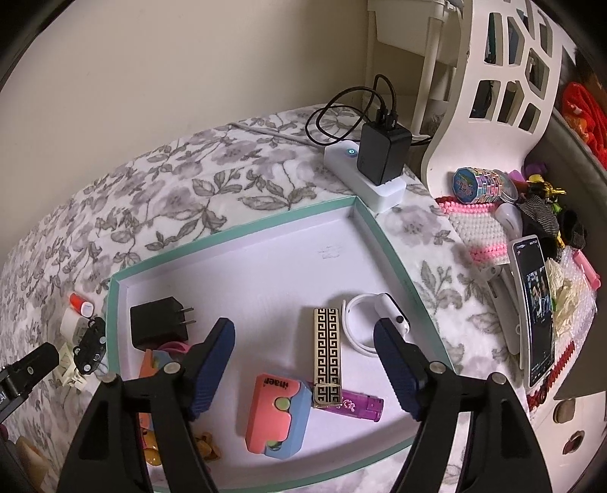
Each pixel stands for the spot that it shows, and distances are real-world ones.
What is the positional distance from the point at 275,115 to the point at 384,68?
0.293 metres

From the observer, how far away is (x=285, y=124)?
1.241 ft

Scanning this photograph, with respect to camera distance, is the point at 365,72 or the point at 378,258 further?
the point at 365,72

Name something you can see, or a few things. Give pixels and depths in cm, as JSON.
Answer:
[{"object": "glossy translucent purple plastic lighter", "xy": [360, 408], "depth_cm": 14.9}, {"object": "shiny gold-patterned case", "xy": [327, 353], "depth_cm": 16.4}, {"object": "matt cardboard tray", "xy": [243, 243], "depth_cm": 23.4}]

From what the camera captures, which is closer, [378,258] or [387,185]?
[378,258]

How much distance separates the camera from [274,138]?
13.73 inches

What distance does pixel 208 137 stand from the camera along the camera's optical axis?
0.373 m

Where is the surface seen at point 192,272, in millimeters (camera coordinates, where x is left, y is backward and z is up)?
(116, -226, -13)

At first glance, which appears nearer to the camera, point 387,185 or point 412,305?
point 412,305

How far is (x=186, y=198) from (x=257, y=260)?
0.155 m

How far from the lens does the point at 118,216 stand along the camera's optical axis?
283 millimetres

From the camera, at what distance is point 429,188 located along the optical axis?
11.31 inches

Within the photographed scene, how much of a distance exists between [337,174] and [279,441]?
29.7 centimetres

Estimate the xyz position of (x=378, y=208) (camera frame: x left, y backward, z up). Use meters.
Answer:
(-0.087, -0.254, 0.061)

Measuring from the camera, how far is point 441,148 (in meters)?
0.243

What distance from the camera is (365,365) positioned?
0.176m

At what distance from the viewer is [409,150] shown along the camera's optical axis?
1.119 ft

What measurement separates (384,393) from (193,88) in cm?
55.7
